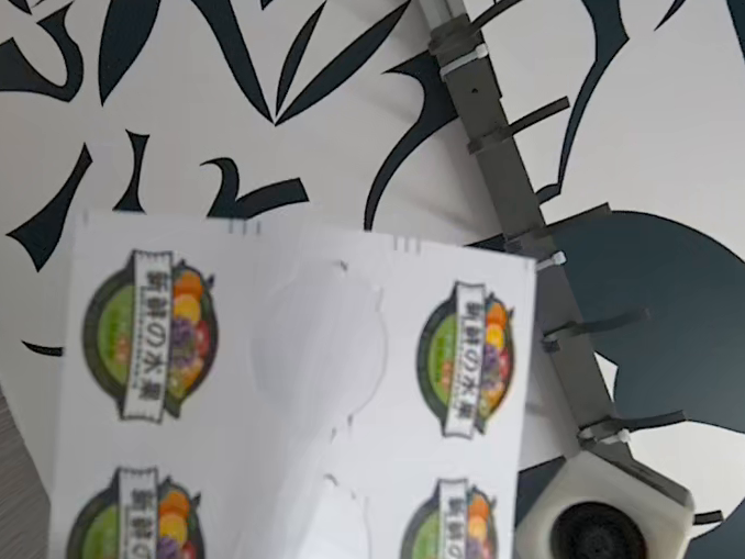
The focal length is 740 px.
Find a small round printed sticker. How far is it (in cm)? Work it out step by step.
Location: (154, 311)
Edge pixels: (108, 392), (197, 271)
Size in pixels = √((197 − 108)² + (392 − 271)²) = 150 px
Real size ≈ 1.9 cm
Depth = focal length × real size / size in pixels = 740 × 1.9 / 150 = 9.4 cm
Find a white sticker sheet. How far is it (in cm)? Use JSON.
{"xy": [292, 370], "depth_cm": 9.5}
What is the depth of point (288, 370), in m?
0.095
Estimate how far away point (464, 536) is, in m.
0.107
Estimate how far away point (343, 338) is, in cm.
9.7
